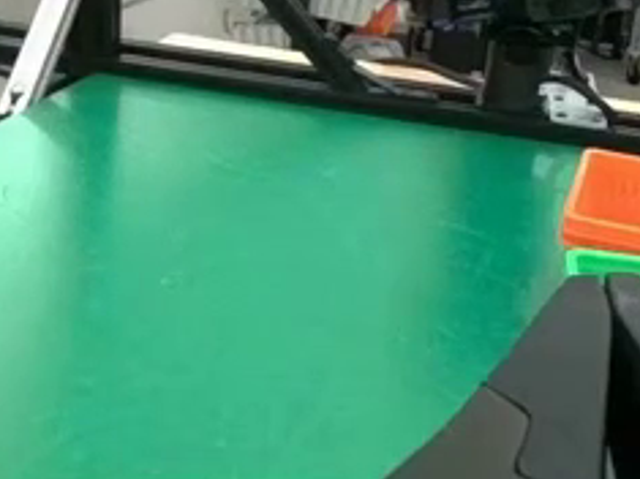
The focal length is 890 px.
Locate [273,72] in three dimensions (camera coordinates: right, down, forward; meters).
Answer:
(-0.039, -0.150, 0.802)

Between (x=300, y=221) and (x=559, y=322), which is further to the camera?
(x=300, y=221)

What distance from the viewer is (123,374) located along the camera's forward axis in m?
0.404

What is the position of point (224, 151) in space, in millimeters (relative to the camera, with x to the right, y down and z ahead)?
(-63, -63, 643)

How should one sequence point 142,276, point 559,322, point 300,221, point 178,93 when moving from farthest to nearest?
point 178,93 → point 300,221 → point 142,276 → point 559,322

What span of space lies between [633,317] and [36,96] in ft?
2.258

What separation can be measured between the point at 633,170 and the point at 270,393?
0.245 meters

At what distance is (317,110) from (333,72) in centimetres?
5.0

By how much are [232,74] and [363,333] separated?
40.7 centimetres

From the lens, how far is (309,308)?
0.458m

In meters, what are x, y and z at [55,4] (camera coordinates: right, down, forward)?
(-0.206, -0.190, 0.750)

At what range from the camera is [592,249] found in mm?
408

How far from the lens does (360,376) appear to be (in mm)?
407

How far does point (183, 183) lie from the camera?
58.9 cm

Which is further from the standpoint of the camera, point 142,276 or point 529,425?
point 142,276

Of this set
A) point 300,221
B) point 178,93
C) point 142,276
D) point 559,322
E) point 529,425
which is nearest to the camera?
point 529,425

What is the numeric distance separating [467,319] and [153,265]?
166 mm

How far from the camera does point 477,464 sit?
61 millimetres

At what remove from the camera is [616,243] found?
1.328ft

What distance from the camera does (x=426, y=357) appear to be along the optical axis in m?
0.422

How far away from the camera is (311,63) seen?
81.6 centimetres

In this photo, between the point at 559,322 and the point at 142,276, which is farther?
the point at 142,276

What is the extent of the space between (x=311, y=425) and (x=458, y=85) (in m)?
0.489
